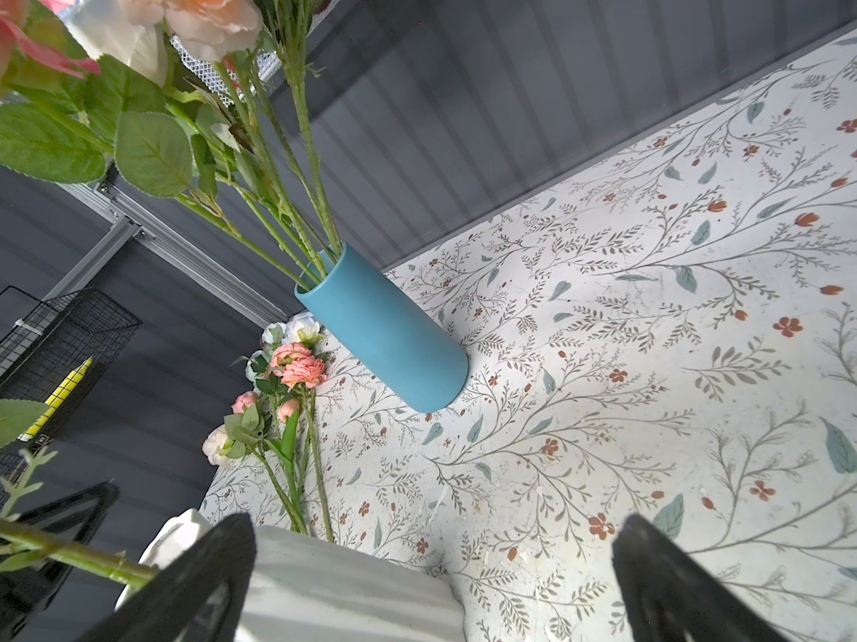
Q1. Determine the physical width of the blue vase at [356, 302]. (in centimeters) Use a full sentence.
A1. The width across the blue vase at [356, 302] works out to 8.4 cm.

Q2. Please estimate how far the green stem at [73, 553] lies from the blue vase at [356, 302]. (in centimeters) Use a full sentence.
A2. The Euclidean distance from the green stem at [73, 553] to the blue vase at [356, 302] measures 24.5 cm.

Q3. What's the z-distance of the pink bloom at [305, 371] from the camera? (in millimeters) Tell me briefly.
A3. The depth of the pink bloom at [305, 371] is 656 mm.

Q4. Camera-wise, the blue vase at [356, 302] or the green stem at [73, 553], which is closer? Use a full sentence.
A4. The blue vase at [356, 302] and the green stem at [73, 553] differ in depth, and the closer of them is the green stem.

